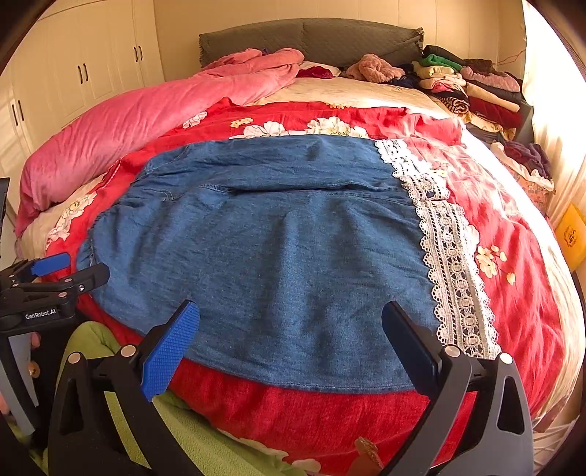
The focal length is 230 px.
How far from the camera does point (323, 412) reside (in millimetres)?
130

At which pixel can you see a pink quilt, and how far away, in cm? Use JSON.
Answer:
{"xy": [146, 117], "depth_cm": 46.7}

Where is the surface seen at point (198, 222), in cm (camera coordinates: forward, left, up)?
(23.9, 10.5, 2.1)

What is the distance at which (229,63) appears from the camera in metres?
0.995

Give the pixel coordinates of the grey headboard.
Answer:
(311, 37)

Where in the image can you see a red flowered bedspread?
[513, 234]

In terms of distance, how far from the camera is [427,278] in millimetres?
181

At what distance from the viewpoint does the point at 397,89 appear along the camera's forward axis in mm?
1073

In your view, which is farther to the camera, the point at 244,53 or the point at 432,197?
the point at 244,53

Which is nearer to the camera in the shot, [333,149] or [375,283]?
[375,283]

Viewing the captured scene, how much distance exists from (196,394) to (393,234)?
0.239 metres

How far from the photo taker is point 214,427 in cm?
14.1

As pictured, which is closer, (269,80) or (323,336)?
(323,336)

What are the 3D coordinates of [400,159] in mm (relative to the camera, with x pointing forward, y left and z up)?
(351, -198, 145)

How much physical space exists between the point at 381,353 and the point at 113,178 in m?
0.604

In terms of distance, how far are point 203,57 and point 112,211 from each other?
2.379 m

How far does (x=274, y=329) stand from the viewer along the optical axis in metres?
0.158

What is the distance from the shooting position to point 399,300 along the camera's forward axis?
0.544ft

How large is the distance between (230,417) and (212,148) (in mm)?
389

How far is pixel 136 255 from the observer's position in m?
0.213
